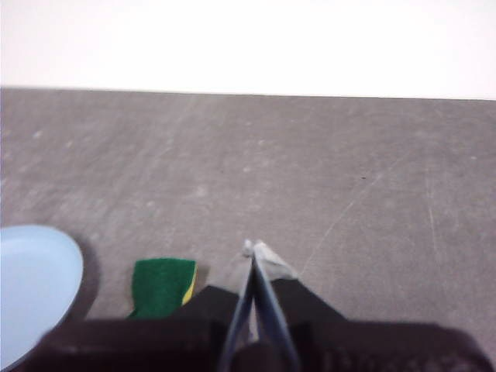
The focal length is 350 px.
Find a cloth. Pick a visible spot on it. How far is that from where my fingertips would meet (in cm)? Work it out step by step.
Where the fingertips would meet: pixel (253, 252), depth ≈ 13.4 cm
Cloth: pixel (163, 287), depth ≈ 35.7 cm
Forward = object depth − fingertip depth = 35.7 − 13.4 = 22.3 cm
Right of the fingertips ≈ -9.2 cm
Down from the fingertips ≈ 7.9 cm
Total distance = √(forward² + right² + down²) = √(22.3² + (-9.2)² + 7.9²) = 25.4 cm
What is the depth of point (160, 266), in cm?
37.4
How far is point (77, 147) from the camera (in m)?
0.622
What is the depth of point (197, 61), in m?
0.751
